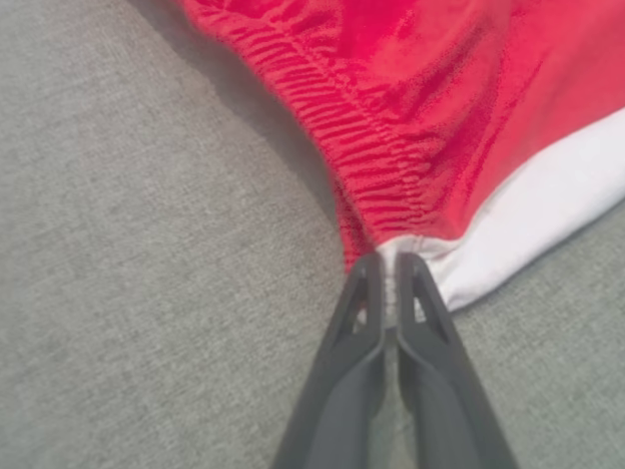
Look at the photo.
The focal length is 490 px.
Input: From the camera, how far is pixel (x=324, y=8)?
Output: The depth is 5.3in.
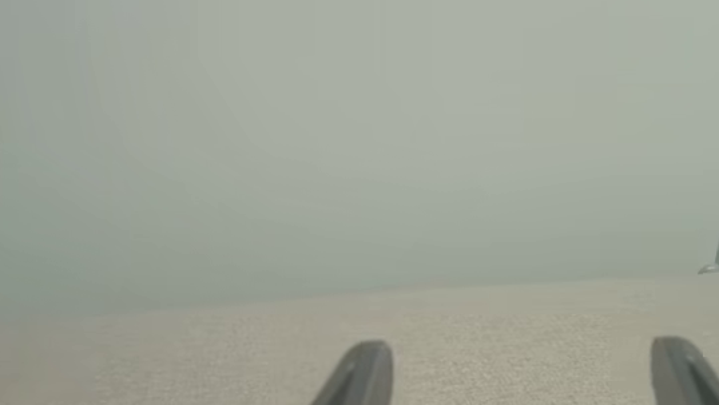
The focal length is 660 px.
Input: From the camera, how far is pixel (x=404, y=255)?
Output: The depth is 31.4in.
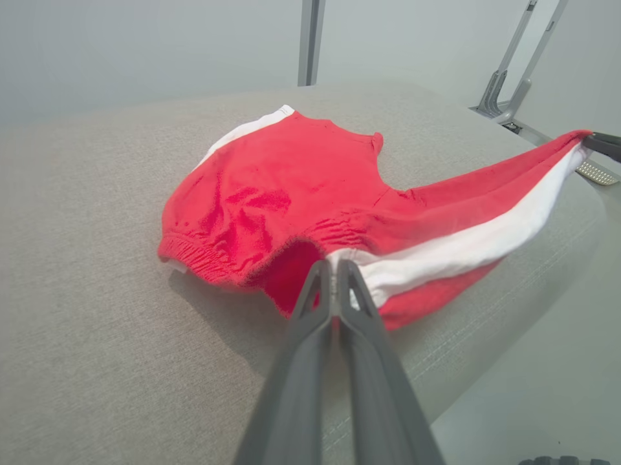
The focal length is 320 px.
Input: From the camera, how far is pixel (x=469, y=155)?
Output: The depth is 17.1in.
